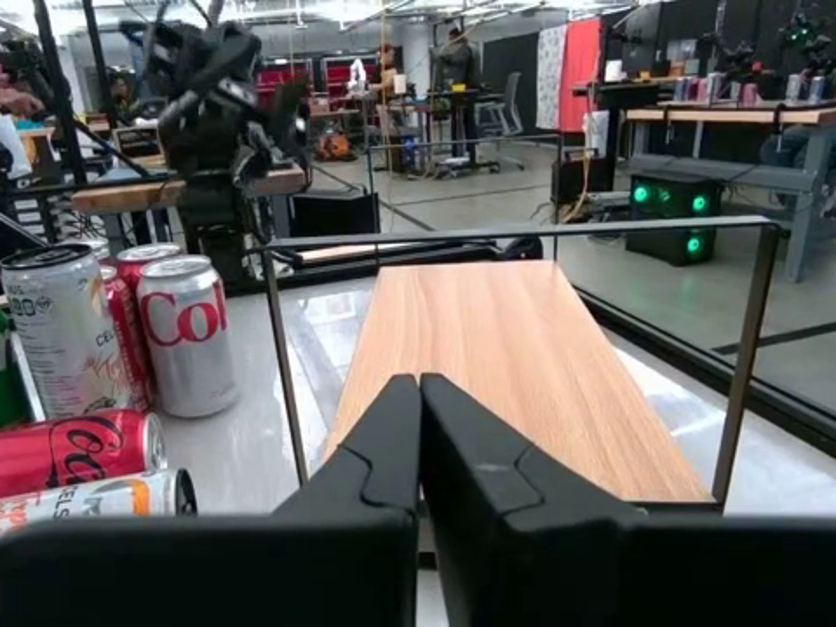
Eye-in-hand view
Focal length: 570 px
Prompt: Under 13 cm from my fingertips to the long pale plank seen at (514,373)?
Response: no

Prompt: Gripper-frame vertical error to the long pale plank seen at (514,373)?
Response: down 11.5 cm

